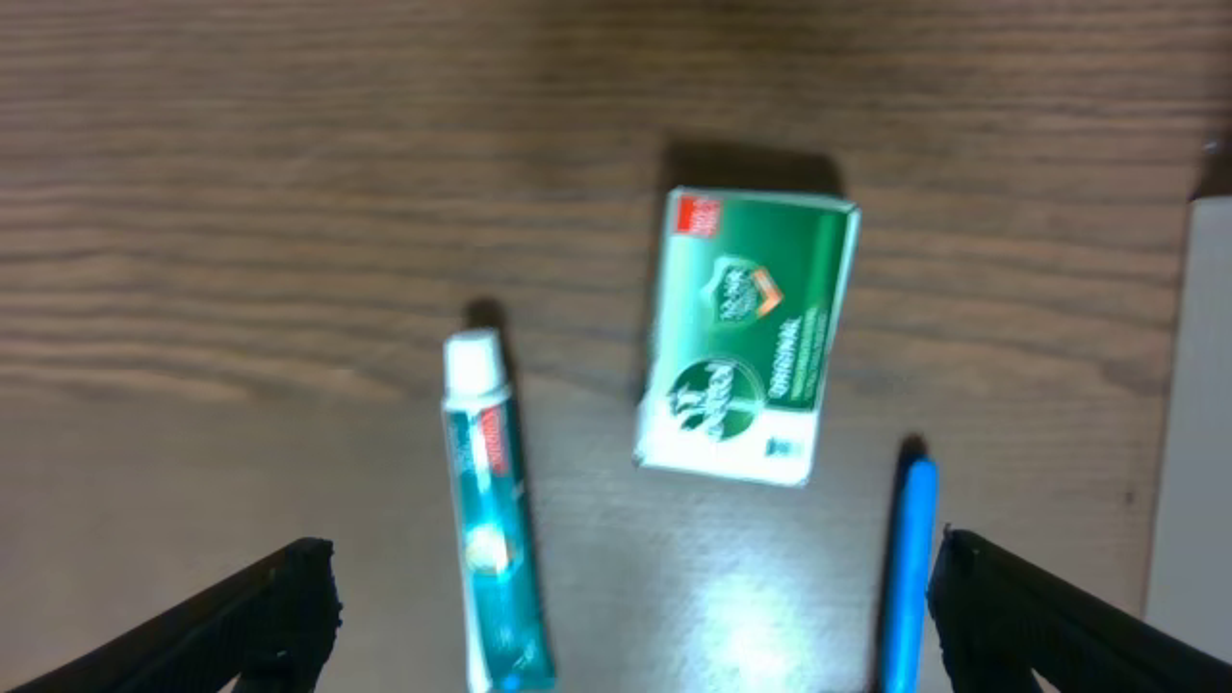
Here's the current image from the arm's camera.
Judging by the image, how wide do you think the green soap packet seen at (759, 247) is? Use millimeters.
53
From the camera, how far is the green soap packet seen at (759, 247)? Use millimeters.
182
